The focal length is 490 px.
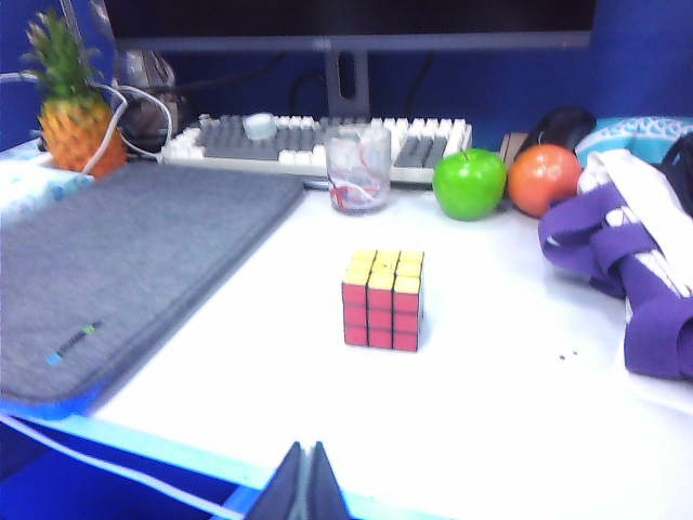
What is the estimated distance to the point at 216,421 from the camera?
324 millimetres

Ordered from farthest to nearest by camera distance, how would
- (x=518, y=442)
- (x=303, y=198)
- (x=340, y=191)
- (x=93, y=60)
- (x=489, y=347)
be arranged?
(x=93, y=60) → (x=303, y=198) → (x=340, y=191) → (x=489, y=347) → (x=518, y=442)

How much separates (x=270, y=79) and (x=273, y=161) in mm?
214

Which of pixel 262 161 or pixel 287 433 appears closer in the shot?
pixel 287 433

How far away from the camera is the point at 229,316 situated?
1.384 feet

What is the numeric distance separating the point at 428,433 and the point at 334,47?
1.587ft

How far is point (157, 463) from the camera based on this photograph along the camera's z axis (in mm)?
312

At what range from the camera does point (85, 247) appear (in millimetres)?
497

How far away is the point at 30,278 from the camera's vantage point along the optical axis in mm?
445

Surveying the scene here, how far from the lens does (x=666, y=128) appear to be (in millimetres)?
558

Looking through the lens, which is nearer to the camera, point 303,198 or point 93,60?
point 303,198

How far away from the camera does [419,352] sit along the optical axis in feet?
1.213

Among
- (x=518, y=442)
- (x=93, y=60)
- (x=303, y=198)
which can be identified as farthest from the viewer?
(x=93, y=60)

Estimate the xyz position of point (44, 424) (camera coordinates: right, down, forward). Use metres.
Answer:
(-0.204, 0.110, 0.328)

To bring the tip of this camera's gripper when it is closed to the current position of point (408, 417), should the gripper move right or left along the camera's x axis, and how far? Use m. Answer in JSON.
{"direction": "right", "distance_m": 0.045}

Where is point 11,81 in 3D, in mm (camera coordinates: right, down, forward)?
(-541, -279, 779)

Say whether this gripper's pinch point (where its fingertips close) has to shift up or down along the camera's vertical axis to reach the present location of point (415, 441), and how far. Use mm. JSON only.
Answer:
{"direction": "down", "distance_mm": 75}

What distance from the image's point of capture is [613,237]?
15.00 inches

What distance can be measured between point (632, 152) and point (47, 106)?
738mm

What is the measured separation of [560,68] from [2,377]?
27.11 inches

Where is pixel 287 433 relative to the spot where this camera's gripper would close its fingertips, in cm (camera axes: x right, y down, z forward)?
(-3.2, 7.4, 21.6)

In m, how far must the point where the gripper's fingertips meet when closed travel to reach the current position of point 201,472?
0.235

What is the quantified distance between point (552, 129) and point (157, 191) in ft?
1.590

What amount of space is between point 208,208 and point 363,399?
1.074 feet

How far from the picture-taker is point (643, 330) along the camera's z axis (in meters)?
0.312

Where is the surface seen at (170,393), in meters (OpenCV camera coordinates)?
(-0.128, 0.095, 0.348)

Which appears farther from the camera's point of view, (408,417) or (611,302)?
(611,302)
